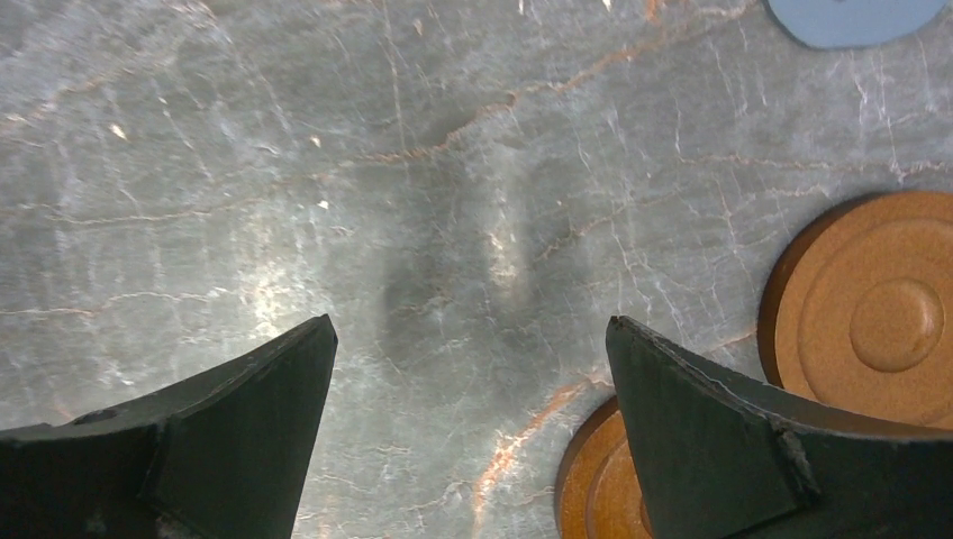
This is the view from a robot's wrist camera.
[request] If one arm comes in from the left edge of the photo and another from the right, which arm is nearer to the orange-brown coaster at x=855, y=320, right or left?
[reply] Right.
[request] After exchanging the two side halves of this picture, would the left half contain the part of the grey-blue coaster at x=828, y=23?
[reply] Yes.
